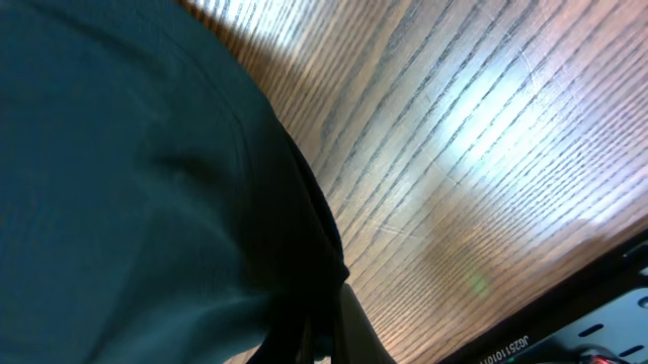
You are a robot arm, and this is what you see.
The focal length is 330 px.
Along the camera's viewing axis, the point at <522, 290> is 232 mm out.
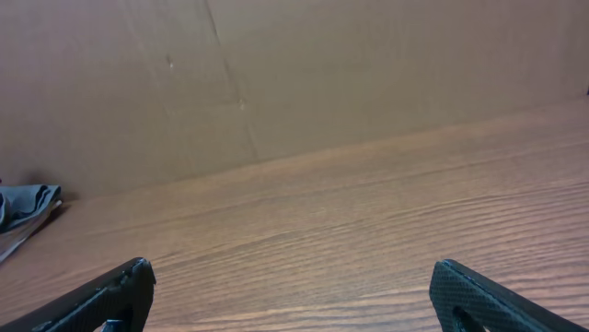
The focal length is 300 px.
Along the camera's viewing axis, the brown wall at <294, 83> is 573 mm out.
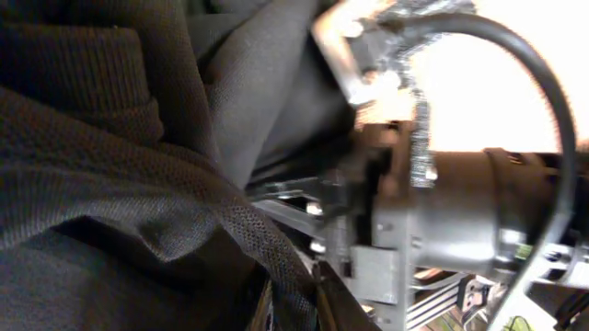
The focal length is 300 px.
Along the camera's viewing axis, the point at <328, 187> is 129 mm out.
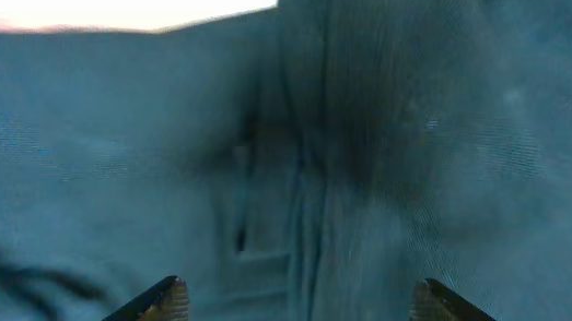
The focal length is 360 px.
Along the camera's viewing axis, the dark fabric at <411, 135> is 137 mm out.
